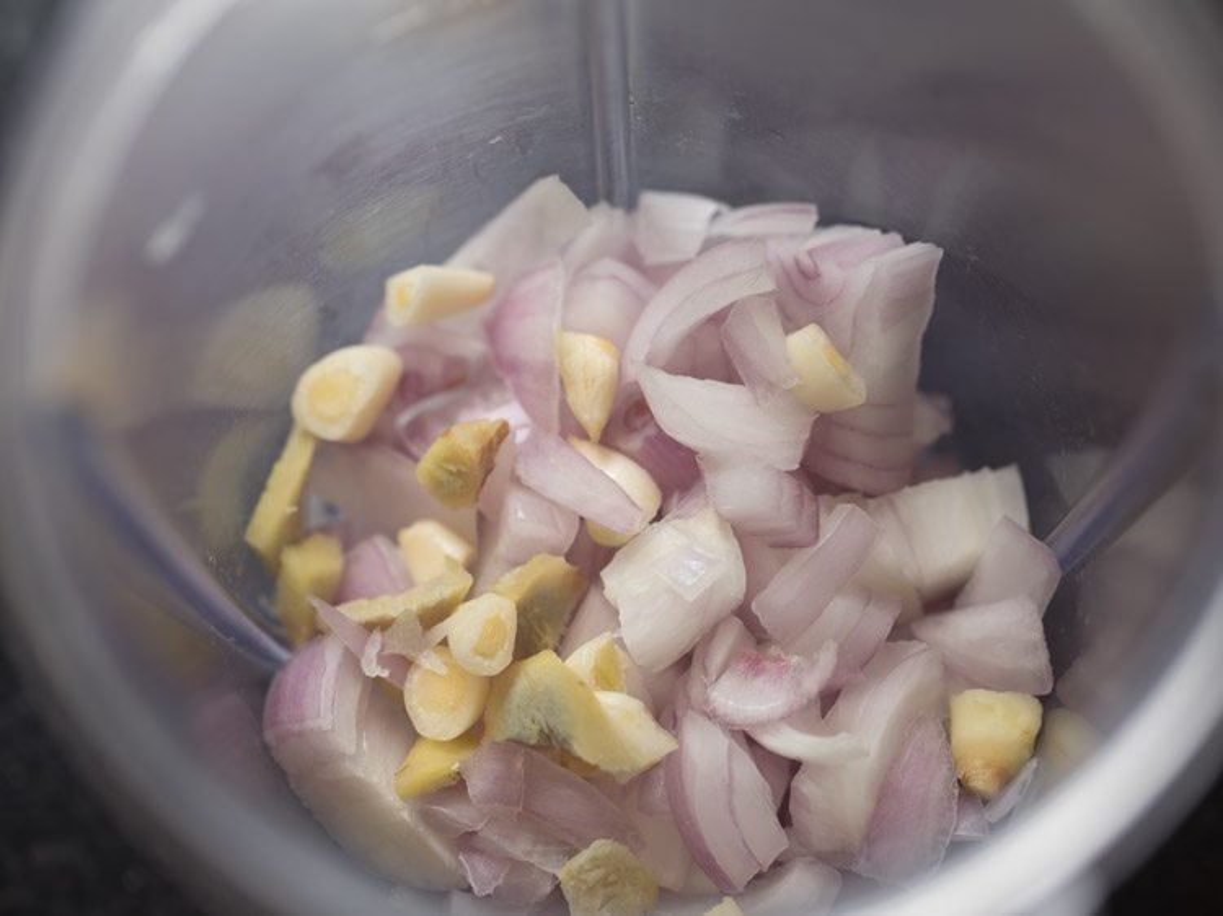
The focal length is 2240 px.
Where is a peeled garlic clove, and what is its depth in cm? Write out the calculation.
Location: (434, 294)
Edges: (384, 303), (494, 281)
Apparent size = √((494 - 384)² + (303 - 281)²) = 112 px
True size ≈ 1.5 cm
Depth = focal length × true size / apparent size = 2240 × 1.5 / 112 = 30.0 cm
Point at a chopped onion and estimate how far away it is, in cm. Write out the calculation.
Location: (353, 765)
Edges: (294, 654), (428, 889)
Apparent size = √((428 - 294)² + (889 - 654)²) = 271 px
True size ≈ 3.3 cm
Depth = focal length × true size / apparent size = 2240 × 3.3 / 271 = 27.3 cm
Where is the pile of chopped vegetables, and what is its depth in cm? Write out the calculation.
Location: (651, 569)
Edges: (260, 504), (1042, 634)
Apparent size = √((1042 - 260)² + (634 - 504)²) = 793 px
True size ≈ 10.0 cm
Depth = focal length × true size / apparent size = 2240 × 10.0 / 793 = 28.2 cm
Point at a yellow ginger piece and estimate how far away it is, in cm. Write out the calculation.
Location: (569, 717)
Edges: (493, 685), (664, 755)
Apparent size = √((664 - 493)² + (755 - 685)²) = 185 px
True size ≈ 2.2 cm
Depth = focal length × true size / apparent size = 2240 × 2.2 / 185 = 26.6 cm
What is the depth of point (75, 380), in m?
0.246
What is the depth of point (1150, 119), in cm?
24.7
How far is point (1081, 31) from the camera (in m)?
0.252
